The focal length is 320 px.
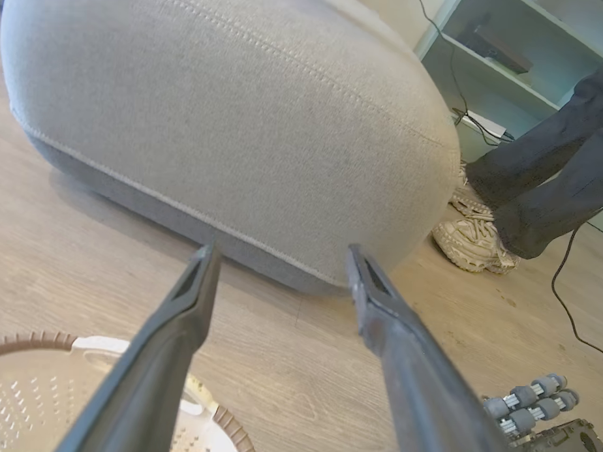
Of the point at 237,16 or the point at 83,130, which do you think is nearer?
the point at 237,16

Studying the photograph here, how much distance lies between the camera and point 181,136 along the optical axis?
1.155 feet

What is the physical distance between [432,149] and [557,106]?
1528 millimetres

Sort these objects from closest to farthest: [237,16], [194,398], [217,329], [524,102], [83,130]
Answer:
[194,398], [237,16], [83,130], [217,329], [524,102]

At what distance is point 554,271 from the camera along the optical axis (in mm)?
1152

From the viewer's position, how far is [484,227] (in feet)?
2.749

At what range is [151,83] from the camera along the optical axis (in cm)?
32.3

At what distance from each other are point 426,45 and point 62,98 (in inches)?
56.58

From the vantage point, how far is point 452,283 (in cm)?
79.1

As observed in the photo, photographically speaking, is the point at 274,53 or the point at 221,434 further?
the point at 274,53

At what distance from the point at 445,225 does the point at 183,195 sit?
695 millimetres

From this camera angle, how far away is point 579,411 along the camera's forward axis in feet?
2.202

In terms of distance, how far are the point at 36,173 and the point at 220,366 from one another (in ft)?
1.370

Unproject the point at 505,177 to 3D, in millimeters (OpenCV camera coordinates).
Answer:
(621, -150, 976)

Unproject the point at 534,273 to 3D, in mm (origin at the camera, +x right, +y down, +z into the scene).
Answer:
(762, 156, 1053)

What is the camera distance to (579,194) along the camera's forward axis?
2.346 ft

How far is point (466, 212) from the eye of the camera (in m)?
1.099

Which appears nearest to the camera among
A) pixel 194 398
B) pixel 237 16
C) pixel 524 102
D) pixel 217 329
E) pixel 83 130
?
pixel 194 398

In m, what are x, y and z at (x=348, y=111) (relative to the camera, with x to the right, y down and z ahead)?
(0.048, -0.117, 0.324)

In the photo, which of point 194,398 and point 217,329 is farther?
point 217,329

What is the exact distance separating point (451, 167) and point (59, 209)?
54.3 cm

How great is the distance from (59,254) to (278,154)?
330mm

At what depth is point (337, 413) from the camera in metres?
0.440
